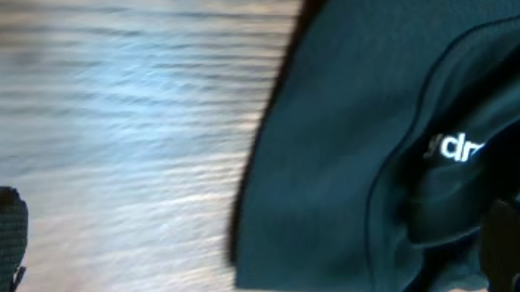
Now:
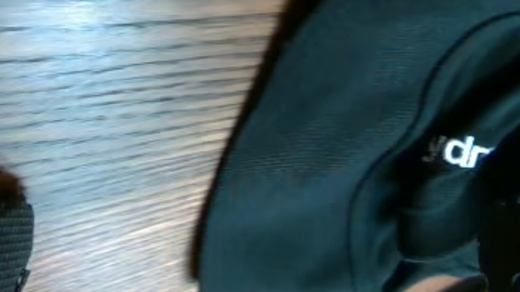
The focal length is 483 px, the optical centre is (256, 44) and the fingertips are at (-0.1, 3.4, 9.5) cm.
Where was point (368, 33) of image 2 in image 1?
[365, 39]
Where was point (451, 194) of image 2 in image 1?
[450, 187]
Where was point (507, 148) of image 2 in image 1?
[499, 148]
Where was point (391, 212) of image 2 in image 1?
[404, 213]
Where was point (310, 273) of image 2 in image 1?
[332, 261]
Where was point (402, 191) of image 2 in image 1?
[409, 190]
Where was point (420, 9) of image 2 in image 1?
[404, 18]
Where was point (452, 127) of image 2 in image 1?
[447, 126]
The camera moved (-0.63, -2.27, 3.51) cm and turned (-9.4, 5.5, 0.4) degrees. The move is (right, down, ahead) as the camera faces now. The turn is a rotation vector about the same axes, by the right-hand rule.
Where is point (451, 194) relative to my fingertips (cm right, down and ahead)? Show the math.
Same point in image 1: (450, 187)
Lens distortion: small
Without the rotation = (450, 187) rotated by (9.4, -5.5, -0.4) degrees = (393, 100)
Shift in y = 100 - 194 = -94 px
Pixels from centre = 100 - 44 = 56 px
Depth = (focal length × move down - pixels from centre × move ahead) / shift = (483 × (-2.27) - 56 × 3.51) / (-94) = (-1096.41 - 196.56) / (-94) = -1292.97 / (-94) = 13.8 cm
Right of the camera = (x - centre x) × depth / focal length = (451 - 256) × 13.8 / 483 = 5.6 cm
Down from the camera = (y - centre y) × depth / focal length = (194 - 44) × 13.8 / 483 = 4.3 cm
Offset = (right, down, depth) - fingertips = (5.6, 4.3, 13.8) - (-0.1, 3.4, 9.5) = (5.7, 0.9, 4.3) cm
Would closing now pinch that exact spot? no
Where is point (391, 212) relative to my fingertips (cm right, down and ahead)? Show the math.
Same point in image 1: (404, 213)
Lens distortion: small
Without the rotation = (404, 213) rotated by (9.4, -5.5, -0.4) degrees = (350, 124)
Shift in y = 124 - 212 = -88 px
Pixels from centre = 124 - 44 = 80 px
Depth = (focal length × move down - pixels from centre × move ahead) / shift = (483 × (-2.27) - 80 × 3.51) / (-88) = (-1096.41 - 280.8) / (-88) = -1377.21 / (-88) = 15.7 cm
Right of the camera = (x - centre x) × depth / focal length = (391 - 256) × 15.7 / 483 = 4.4 cm
Down from the camera = (y - centre y) × depth / focal length = (212 - 44) × 15.7 / 483 = 5.5 cm
Offset = (right, down, depth) - fingertips = (4.4, 5.5, 15.7) - (-0.1, 3.4, 9.5) = (4.5, 2.1, 6.2) cm
Would closing now pinch that exact spot? no
